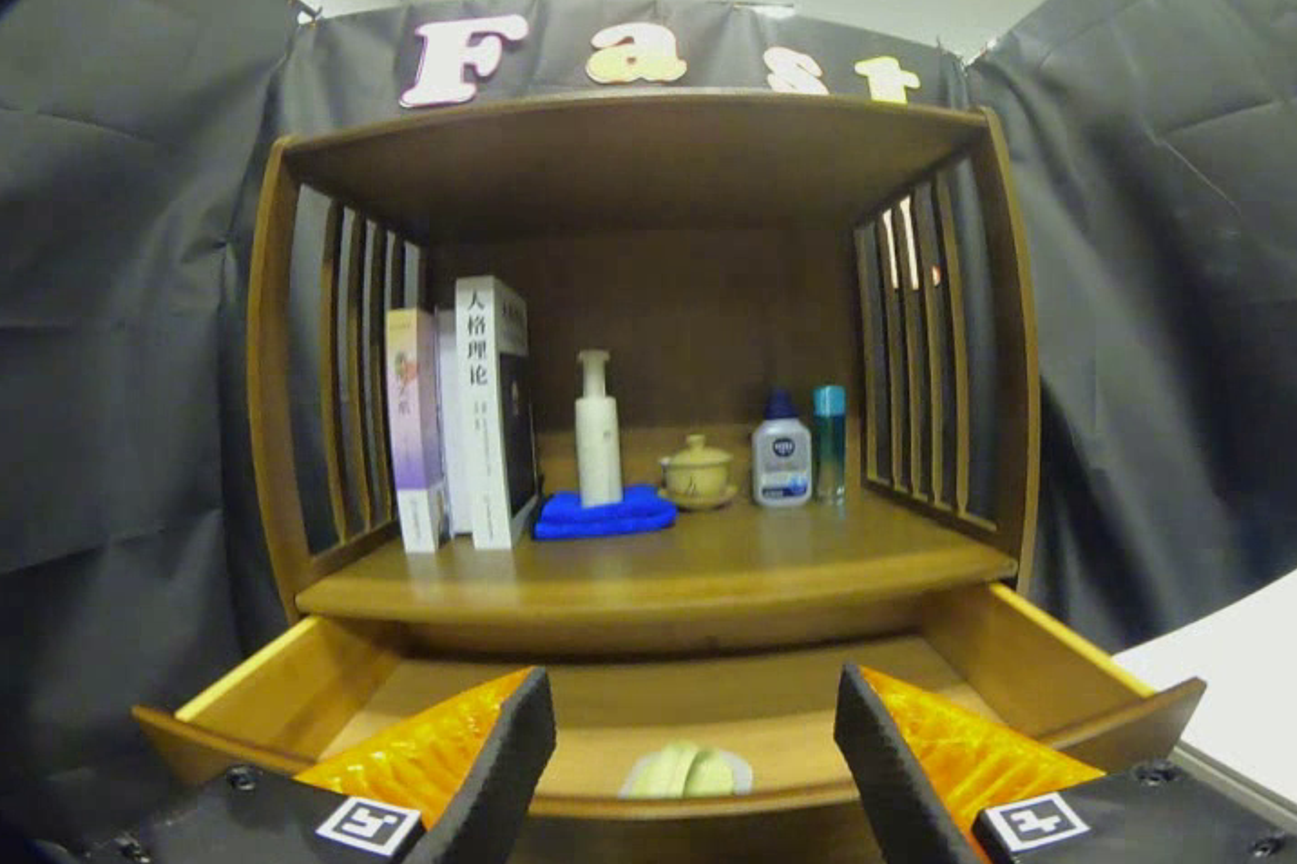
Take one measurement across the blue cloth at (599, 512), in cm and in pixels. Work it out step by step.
Real size ≈ 12.7 cm
Edges: (538, 518), (672, 505)
Size in the image = √((672 - 538)² + (518 - 505)²) = 135 px
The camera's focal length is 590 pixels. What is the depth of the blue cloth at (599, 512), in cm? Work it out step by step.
Depth = focal length · real size / size in the image = 590 · 12.7 / 135 = 55.5 cm
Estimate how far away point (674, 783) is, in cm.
27.8
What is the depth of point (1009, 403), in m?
0.389
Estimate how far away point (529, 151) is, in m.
0.406
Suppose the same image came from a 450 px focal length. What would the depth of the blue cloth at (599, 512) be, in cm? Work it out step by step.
Depth = focal length · real size / size in the image = 450 · 12.7 / 135 = 42.3 cm
